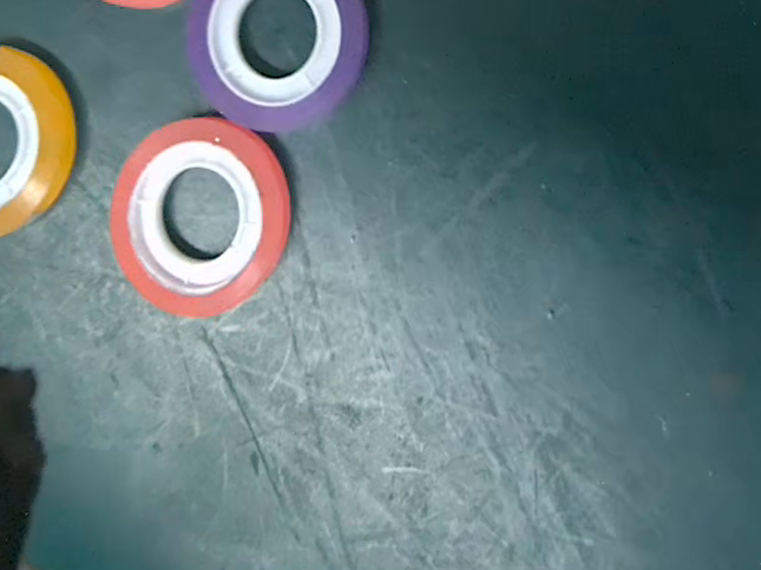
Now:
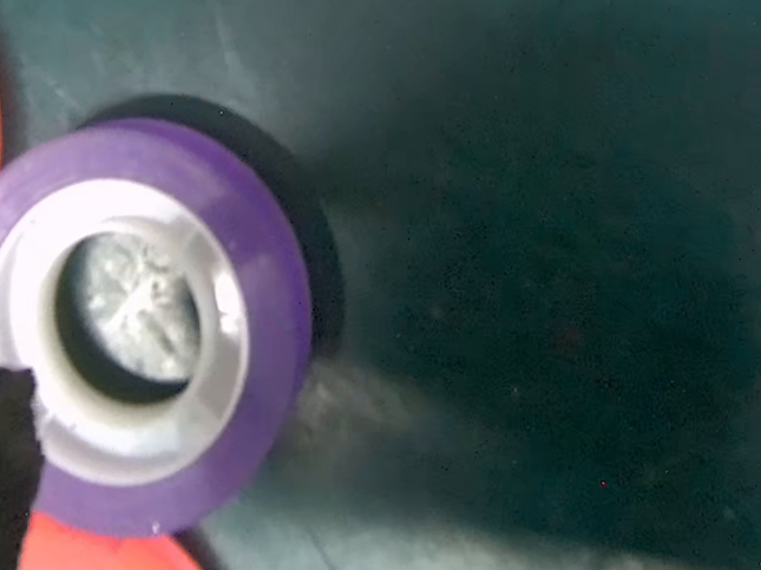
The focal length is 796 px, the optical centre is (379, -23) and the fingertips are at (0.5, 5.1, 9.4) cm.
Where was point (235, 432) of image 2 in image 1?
[315, 97]
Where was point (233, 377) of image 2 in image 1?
[322, 71]
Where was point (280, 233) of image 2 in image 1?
[361, 3]
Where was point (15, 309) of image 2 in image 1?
[224, 14]
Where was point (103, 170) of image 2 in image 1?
out of view
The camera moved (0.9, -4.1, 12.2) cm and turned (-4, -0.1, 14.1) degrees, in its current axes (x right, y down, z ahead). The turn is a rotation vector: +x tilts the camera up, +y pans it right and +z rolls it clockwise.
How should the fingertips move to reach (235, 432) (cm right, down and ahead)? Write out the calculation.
Match in image 1: (315, 97)
Lens distortion: small
Without the rotation = (315, 97) rotated by (4, 0.1, -14.1) degrees = (341, 53)
Shift in y = 53 - 432 = -379 px
Pixels from centre = 53 - (-23) = 76 px
Depth = (focal length * move down - pixels from centre * move ahead) / shift = (796 * (-4.1) - 76 * 12.2) / (-379) = (-3263.6 - 927.2) / (-379) = -4190.8 / (-379) = 11.1 cm
Right of the camera ≈ -2.0 cm
Down from the camera ≈ 5.9 cm
Offset = (right, down, depth) - fingertips = (-2.0, 5.9, 11.1) - (0.5, 5.1, 9.4) = (-2.5, 0.8, 1.7) cm
If I closed now, would that point be between the fingertips? maybe
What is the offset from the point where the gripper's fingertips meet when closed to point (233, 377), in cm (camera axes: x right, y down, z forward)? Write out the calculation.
Match in image 1: (322, 71)
Lens distortion: small
Without the rotation = (322, 71) rotated by (4, 0.1, -14.1) degrees = (341, 26)
Shift in y = 26 - 377 = -351 px
Pixels from centre = 26 - (-23) = 49 px
Depth = (focal length * move down - pixels from centre * move ahead) / shift = (796 * (-4.1) - 49 * 12.2) / (-351) = (-3263.6 - 597.8) / (-351) = -3861.4 / (-351) = 11.0 cm
Right of the camera ≈ -2.0 cm
Down from the camera ≈ 5.2 cm
Offset = (right, down, depth) - fingertips = (-2.0, 5.2, 11.0) - (0.5, 5.1, 9.4) = (-2.5, 0.1, 1.6) cm
If I closed now, would that point be between the fingertips? maybe
